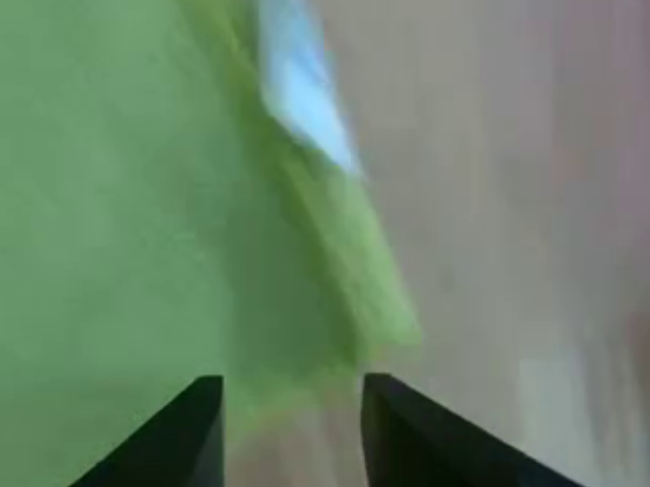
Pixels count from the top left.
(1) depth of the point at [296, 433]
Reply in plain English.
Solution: From where the picture was taken, the point at [296, 433] is about 13.1 centimeters away.
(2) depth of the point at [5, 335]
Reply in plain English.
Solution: From where the picture was taken, the point at [5, 335] is about 11.0 centimeters away.
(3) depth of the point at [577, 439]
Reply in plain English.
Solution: From where the picture was taken, the point at [577, 439] is about 15.4 centimeters away.
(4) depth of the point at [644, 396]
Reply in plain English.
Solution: From where the picture was taken, the point at [644, 396] is about 16.0 centimeters away.
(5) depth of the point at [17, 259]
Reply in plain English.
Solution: From where the picture was taken, the point at [17, 259] is about 11.0 centimeters away.
